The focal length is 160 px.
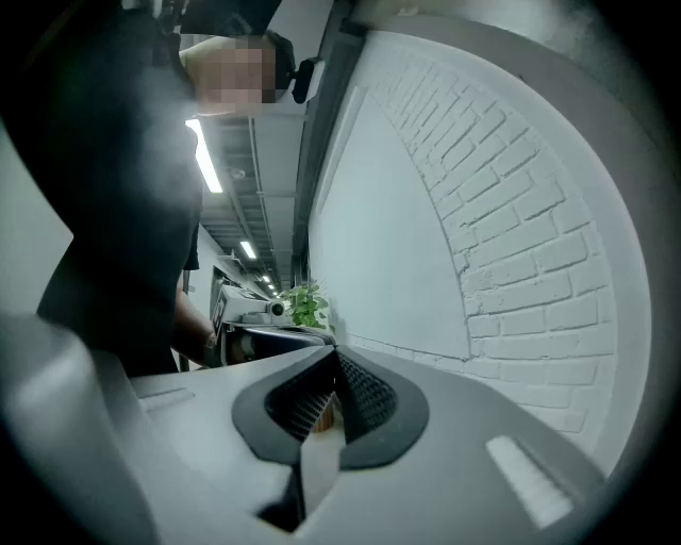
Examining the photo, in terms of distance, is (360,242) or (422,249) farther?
(360,242)

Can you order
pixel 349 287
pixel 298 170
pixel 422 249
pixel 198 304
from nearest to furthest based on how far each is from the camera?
pixel 422 249 < pixel 349 287 < pixel 298 170 < pixel 198 304

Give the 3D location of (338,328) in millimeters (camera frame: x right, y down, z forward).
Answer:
(-25, 560, 1473)

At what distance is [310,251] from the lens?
2.865 meters

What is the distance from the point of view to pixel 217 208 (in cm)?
243.7

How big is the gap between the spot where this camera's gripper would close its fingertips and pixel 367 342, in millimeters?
964

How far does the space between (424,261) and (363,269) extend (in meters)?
0.487

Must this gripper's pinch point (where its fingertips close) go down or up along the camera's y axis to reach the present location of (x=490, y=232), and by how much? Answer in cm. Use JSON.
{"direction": "up", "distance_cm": 15.3}

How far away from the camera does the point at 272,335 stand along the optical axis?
0.136 meters

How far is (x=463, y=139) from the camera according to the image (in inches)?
14.06

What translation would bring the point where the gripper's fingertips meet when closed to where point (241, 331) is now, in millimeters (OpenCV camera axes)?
(-101, 14, 44)

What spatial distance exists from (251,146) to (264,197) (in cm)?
82.2

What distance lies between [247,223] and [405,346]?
3.270 metres

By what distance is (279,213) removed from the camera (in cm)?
258.4

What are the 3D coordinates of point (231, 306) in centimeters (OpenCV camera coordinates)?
(-13.2, 4.4, 16.9)

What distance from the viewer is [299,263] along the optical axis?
383.2 cm

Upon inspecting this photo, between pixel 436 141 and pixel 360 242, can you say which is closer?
pixel 436 141

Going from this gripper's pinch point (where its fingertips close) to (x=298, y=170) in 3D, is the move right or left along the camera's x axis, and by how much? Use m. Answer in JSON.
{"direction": "left", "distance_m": 0.581}

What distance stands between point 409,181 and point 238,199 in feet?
8.980

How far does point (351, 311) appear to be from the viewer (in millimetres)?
1193

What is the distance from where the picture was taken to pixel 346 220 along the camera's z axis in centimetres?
128.7

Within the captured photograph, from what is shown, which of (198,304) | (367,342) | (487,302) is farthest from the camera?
(198,304)

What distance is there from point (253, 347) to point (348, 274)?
3.677ft

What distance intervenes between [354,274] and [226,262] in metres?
3.858

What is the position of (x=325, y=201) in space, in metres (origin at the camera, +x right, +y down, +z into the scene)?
(-0.208, -0.857, 1.938)

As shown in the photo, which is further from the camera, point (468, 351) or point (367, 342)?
point (367, 342)

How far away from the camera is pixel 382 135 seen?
763 millimetres
